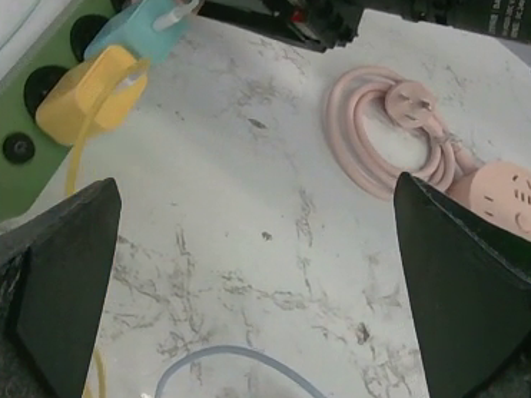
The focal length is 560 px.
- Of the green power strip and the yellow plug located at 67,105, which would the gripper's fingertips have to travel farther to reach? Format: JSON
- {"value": "green power strip"}
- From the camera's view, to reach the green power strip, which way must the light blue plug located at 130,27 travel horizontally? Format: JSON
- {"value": "left"}
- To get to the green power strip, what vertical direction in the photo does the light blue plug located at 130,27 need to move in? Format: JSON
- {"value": "down"}
